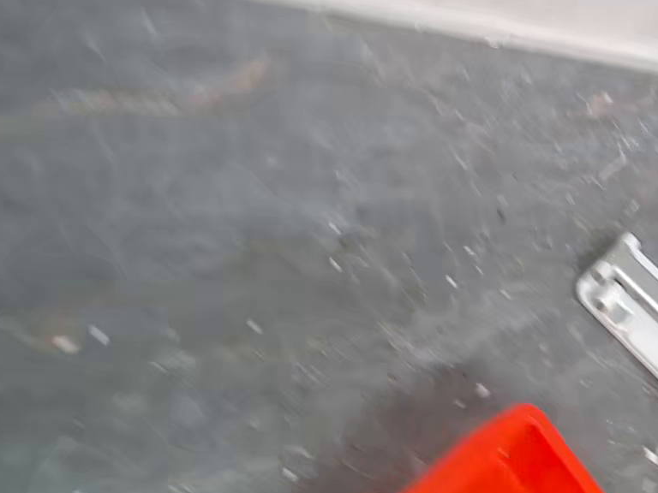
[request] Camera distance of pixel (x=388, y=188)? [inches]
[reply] 15.9
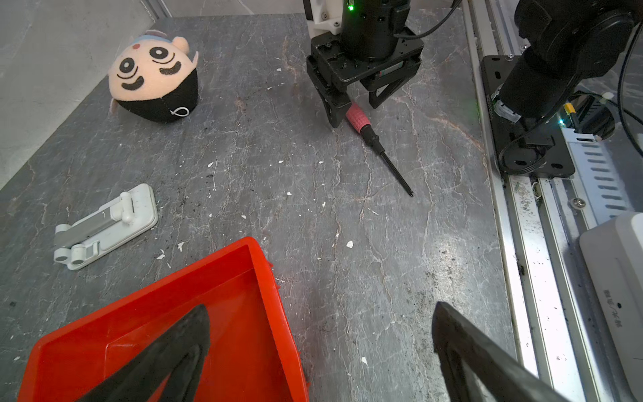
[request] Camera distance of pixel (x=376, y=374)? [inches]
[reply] 7.8
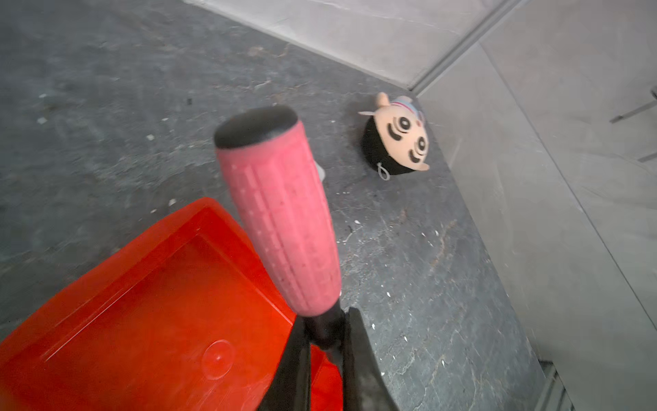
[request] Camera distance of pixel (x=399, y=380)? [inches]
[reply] 11.1
